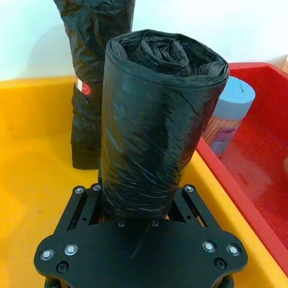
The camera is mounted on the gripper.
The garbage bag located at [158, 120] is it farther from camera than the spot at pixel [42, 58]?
no
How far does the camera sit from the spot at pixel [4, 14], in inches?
around 7.6in
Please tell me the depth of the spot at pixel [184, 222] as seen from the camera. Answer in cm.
around 11.6cm
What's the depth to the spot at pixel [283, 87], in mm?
around 307mm
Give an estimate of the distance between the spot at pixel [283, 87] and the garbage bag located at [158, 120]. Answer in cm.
around 28.8cm
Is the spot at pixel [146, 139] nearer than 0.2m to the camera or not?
yes
